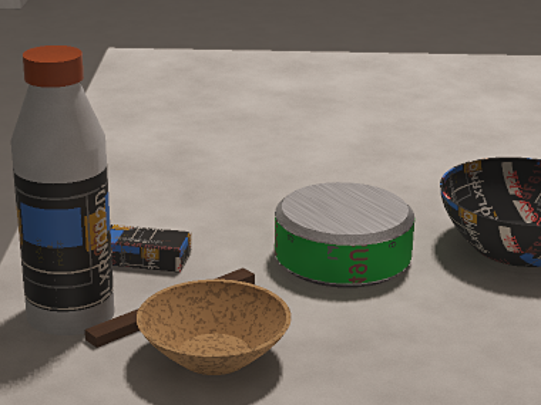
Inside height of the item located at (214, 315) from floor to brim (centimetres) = 2.2
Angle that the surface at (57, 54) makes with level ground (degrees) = 1
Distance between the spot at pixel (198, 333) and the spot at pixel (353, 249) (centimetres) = 10.7
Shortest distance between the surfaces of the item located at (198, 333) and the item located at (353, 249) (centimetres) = 5.6
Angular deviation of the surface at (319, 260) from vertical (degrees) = 0
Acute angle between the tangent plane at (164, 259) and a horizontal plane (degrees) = 90
